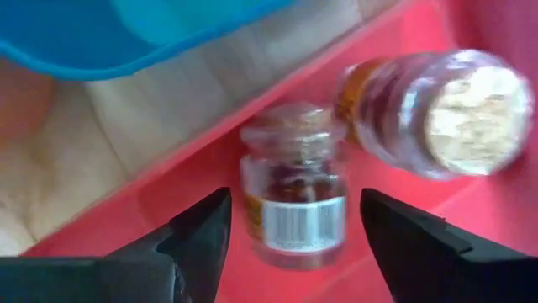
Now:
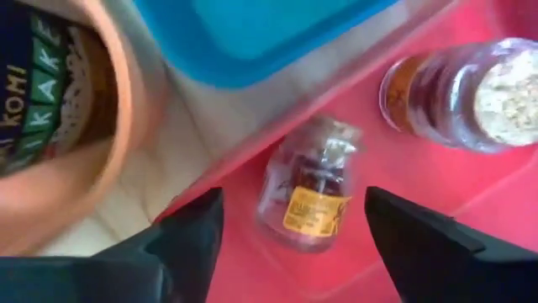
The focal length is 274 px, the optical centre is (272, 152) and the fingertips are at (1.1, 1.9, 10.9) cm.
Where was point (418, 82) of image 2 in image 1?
[367, 93]
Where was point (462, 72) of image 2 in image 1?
[415, 87]
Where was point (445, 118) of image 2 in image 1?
[395, 138]
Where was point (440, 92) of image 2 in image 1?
[391, 108]
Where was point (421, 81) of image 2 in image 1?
[371, 93]
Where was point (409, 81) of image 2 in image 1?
[359, 91]
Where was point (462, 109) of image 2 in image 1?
[414, 131]
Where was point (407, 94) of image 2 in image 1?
[356, 106]
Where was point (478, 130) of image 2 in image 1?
[430, 156]
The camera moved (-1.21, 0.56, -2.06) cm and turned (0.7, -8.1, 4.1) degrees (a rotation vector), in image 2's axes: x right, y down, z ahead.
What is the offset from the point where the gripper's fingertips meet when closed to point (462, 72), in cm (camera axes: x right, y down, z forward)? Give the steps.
Same point in image 1: (415, 87)
Lens distortion: small, but there's too little parallax to triangulate reliably
Depth ≈ 9.0 cm
Right of the camera = (x - centre x) * depth / focal length = (462 - 272) * 9.0 / 274 = 6.2 cm
Down from the camera = (y - centre y) * depth / focal length = (72 - 152) * 9.0 / 274 = -2.6 cm
From the fingertips = (right, down, depth) - fingertips = (6.2, -2.6, 9.0) - (1.1, 1.9, 10.9) = (5.1, -4.5, -1.9) cm
Is that point where the fingertips would close? no
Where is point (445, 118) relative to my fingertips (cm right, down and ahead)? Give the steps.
Same point in image 1: (395, 138)
Lens distortion: small
Corrected for the turn = (395, 138) rotated by (-0.7, 8.1, -4.1) degrees = (444, 129)
Parallax in y = 129 - 118 = 11 px
Pixels from centre = 129 - 152 = -23 px
Depth = (focal length * move down - pixels from centre * move ahead) / parallax = (274 * 0.56 - (-23) * (-2.06)) / 11 = (153.44 - 47.38) / 11 = 106.06 / 11 = 9.6 cm
Right of the camera = (x - centre x) * depth / focal length = (445 - 272) * 9.6 / 274 = 6.1 cm
Down from the camera = (y - centre y) * depth / focal length = (118 - 152) * 9.6 / 274 = -1.2 cm
From the fingertips = (right, down, depth) - fingertips = (6.1, -1.2, 9.6) - (1.1, 1.9, 10.9) = (5.0, -3.1, -1.3) cm
Is that point where the fingertips would close? no
